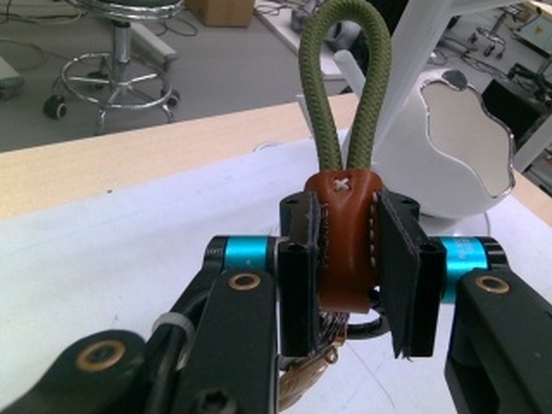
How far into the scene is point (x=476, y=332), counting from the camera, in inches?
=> From the lens, point (x=476, y=332) is about 2.4 inches away.
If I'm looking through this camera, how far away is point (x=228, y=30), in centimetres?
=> From where the picture was taken, point (x=228, y=30) is about 201.2 centimetres away.
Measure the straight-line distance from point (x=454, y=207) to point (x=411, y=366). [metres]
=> The estimated distance from point (x=411, y=366) to point (x=454, y=207) is 0.127 metres.
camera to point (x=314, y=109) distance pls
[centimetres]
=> From the viewpoint of this photo, point (x=314, y=109) is 9.5 centimetres away.
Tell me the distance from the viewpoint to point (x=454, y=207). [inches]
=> Relative to the camera, point (x=454, y=207) sits at a depth of 11.3 inches.
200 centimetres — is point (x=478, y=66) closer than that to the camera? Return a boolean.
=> false
